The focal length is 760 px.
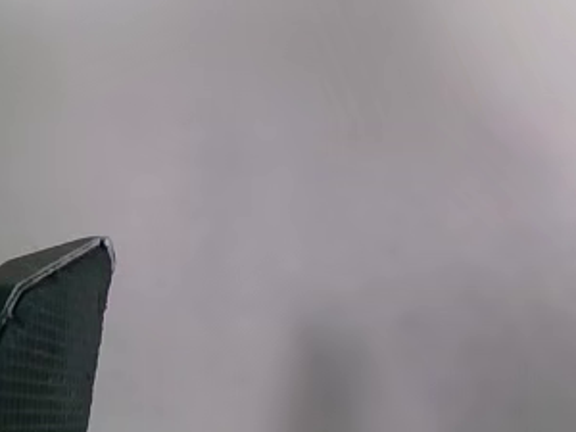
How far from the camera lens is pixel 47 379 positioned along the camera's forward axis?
7.7 centimetres

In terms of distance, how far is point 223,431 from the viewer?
0.16 metres

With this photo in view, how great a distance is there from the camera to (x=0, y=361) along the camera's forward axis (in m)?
0.07

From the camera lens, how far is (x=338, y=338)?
180 mm

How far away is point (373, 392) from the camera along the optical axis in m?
0.17

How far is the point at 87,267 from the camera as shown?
0.09m

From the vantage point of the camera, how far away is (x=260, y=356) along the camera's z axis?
0.580ft

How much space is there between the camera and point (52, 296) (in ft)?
0.26

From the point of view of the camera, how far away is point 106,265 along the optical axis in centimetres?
10.0
